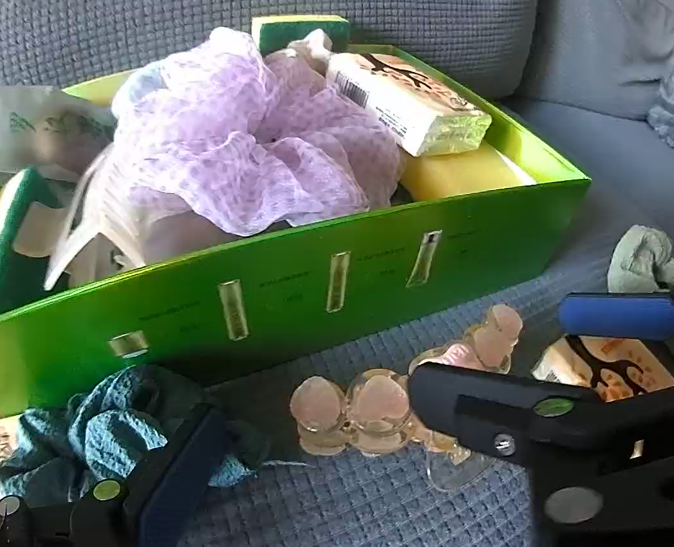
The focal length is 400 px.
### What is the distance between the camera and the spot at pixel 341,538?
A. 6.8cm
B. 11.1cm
B

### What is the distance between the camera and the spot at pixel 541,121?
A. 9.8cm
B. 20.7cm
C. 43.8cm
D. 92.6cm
C

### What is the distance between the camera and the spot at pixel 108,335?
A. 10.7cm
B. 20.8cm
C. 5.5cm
A

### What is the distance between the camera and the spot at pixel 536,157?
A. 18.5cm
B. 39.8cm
A

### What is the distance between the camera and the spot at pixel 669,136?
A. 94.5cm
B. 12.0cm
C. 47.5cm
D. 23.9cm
C

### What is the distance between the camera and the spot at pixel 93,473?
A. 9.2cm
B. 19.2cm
A

